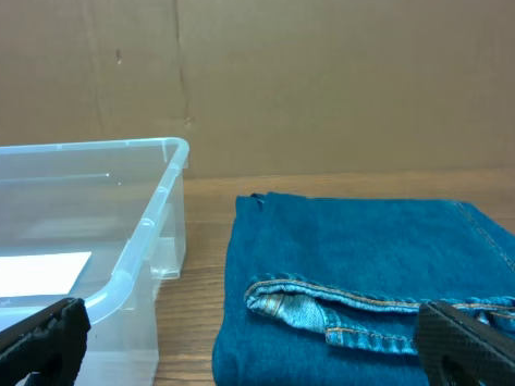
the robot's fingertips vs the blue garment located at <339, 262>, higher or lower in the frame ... lower
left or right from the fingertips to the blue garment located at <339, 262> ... right
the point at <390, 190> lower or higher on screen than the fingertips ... higher
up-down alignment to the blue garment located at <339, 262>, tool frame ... down: 129 millimeters
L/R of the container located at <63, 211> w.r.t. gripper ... left
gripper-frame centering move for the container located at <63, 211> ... left: 236 millimeters, down: 137 millimeters
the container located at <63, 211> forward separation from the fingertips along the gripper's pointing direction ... 314 millimeters
